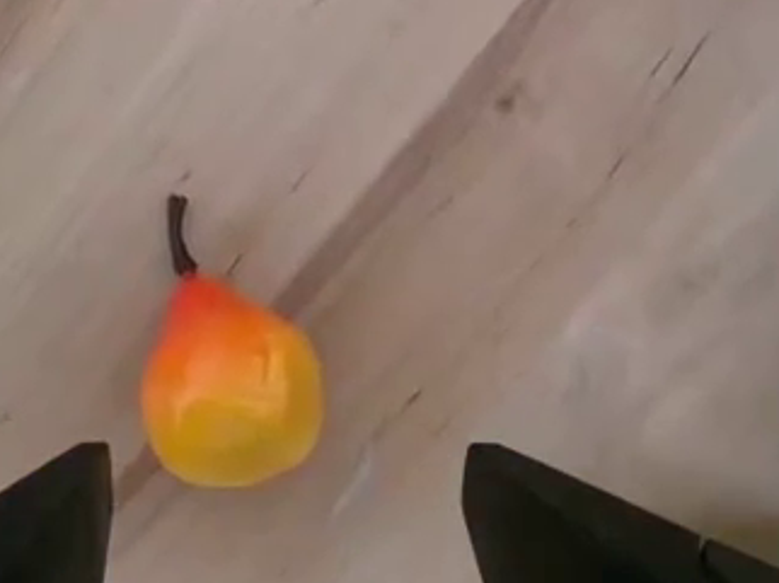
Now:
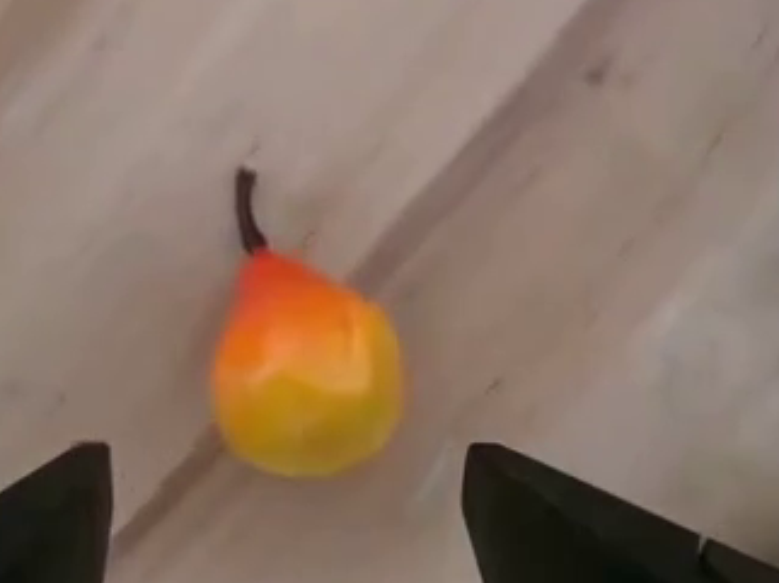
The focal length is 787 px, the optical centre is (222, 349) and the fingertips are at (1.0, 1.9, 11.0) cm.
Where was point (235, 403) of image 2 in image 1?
[165, 422]
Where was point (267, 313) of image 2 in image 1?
[195, 335]
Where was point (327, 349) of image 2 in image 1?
[251, 370]
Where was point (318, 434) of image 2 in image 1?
[242, 449]
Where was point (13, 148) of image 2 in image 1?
out of view
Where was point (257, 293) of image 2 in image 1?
[187, 317]
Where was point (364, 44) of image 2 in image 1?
[288, 76]
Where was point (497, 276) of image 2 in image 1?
[413, 296]
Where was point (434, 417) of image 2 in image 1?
[354, 430]
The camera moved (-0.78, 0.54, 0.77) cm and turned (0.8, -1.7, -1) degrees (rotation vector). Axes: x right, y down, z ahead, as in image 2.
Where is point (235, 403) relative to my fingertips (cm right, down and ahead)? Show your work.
In image 1: (165, 422)
Lens distortion: small
Without the rotation = (165, 422) rotated by (-0.8, 1.7, 1) degrees = (187, 432)
Parallax in x = 187 - 235 = -48 px
Pixels from centre = 187 - 222 = -35 px
Depth = (focal length * move right - pixels from centre * move ahead) / parallax = (787 * (-0.78) - (-35) * 0.77) / (-48) = (-613.86 - (-26.95)) / (-48) = -586.91 / (-48) = 12.2 cm
Right of the camera = (x - centre x) * depth / focal length = (235 - 222) * 12.2 / 787 = 0.2 cm
Down from the camera = (y - centre y) * depth / focal length = (403 - 349) * 12.2 / 787 = 0.8 cm
Offset = (right, down, depth) - fingertips = (0.2, 0.8, 12.2) - (1.0, 1.9, 11.0) = (-0.8, -1.1, 1.2) cm
Would the fingertips close on that exact spot? no
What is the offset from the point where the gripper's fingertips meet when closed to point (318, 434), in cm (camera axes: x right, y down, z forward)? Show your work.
In image 1: (242, 449)
Lens distortion: small
Without the rotation = (242, 449) rotated by (-0.8, 1.7, 1) degrees = (264, 461)
Parallax in x = 264 - 318 = -54 px
Pixels from centre = 264 - 222 = 42 px
Depth = (focal length * move right - pixels from centre * move ahead) / parallax = (787 * (-0.78) - 42 * 0.77) / (-54) = (-613.86 - 32.34) / (-54) = -646.2 / (-54) = 12.0 cm
Right of the camera = (x - centre x) * depth / focal length = (318 - 222) * 12.0 / 787 = 1.5 cm
Down from the camera = (y - centre y) * depth / focal length = (434 - 349) * 12.0 / 787 = 1.3 cm
Offset = (right, down, depth) - fingertips = (1.5, 1.3, 12.0) - (1.0, 1.9, 11.0) = (0.5, -0.6, 1.0) cm
Would the fingertips close on that exact spot? maybe
